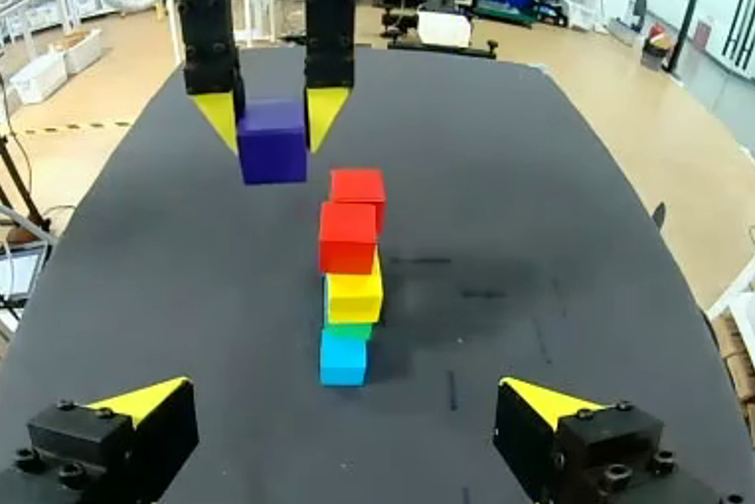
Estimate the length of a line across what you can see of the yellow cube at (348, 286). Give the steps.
True size: about 3.1 cm
Endpoints: (327, 286), (382, 286)
Size in pixels = 382 - 327 = 55 px
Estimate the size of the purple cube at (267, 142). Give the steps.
True size: about 3.0 cm
Endpoints: (238, 142), (305, 142)
Size in pixels = 305 - 238 = 67 px
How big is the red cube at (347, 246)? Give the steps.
True size: about 3.9 cm
Endpoints: (347, 204), (347, 273)
Size in pixels = 273 - 204 = 69 px
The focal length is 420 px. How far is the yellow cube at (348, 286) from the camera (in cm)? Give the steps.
Distance = focal length * true size / size in pixels = 420 * 3.1 / 55 = 23.7 cm
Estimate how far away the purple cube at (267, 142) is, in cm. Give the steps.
Distance = focal length * true size / size in pixels = 420 * 3.0 / 67 = 18.8 cm
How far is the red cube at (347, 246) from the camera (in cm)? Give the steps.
Distance = focal length * true size / size in pixels = 420 * 3.9 / 69 = 23.7 cm
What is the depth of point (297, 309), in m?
0.33
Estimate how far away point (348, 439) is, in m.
0.26
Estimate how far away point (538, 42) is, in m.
3.20
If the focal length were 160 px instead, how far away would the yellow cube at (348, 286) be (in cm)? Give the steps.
Distance = focal length * true size / size in pixels = 160 * 3.1 / 55 = 9.0 cm
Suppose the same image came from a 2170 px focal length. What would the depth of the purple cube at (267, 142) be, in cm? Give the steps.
Distance = focal length * true size / size in pixels = 2170 * 3.0 / 67 = 97.2 cm
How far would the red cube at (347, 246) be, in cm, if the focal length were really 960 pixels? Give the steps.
Distance = focal length * true size / size in pixels = 960 * 3.9 / 69 = 54.3 cm
